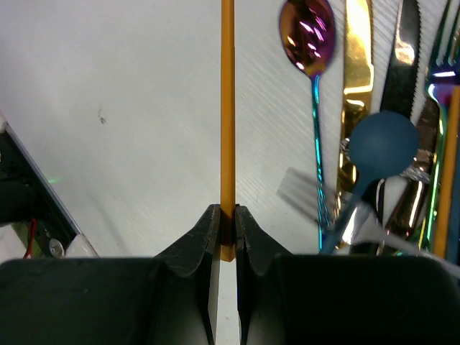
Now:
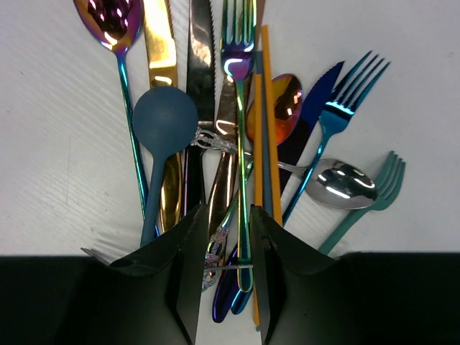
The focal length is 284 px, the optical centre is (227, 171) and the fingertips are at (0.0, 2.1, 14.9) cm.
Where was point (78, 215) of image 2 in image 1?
[263, 213]
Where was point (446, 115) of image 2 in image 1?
out of view
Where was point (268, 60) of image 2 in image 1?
out of view
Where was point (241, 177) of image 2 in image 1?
[428, 209]
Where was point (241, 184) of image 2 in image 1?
[428, 216]
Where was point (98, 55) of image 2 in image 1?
[298, 81]
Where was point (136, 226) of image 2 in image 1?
[308, 232]
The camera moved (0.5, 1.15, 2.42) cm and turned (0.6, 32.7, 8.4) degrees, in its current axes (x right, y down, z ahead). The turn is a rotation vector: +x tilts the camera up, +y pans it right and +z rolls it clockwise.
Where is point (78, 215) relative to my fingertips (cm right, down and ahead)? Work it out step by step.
Match in image 1: (263, 213)
Lens distortion: small, but the parallax is too slight for a reliable depth
Depth ~ 19.4 cm
Right of the camera ~ -10.3 cm
Down from the camera ~ 3.1 cm
Offset = (right, down, depth) - fingertips = (-10.3, 3.1, 19.4) - (0.0, 2.1, 14.9) = (-10.3, 1.0, 4.5) cm
Between the fingers? no
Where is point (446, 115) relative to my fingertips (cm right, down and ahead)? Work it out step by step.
Match in image 1: out of view, so can't triangulate
Depth ~ 21.9 cm
Right of the camera ~ 17.2 cm
Down from the camera ~ -4.4 cm
Offset = (right, down, depth) - fingertips = (17.2, -4.4, 21.9) - (0.0, 2.1, 14.9) = (17.2, -6.5, 7.0) cm
Between the fingers? no
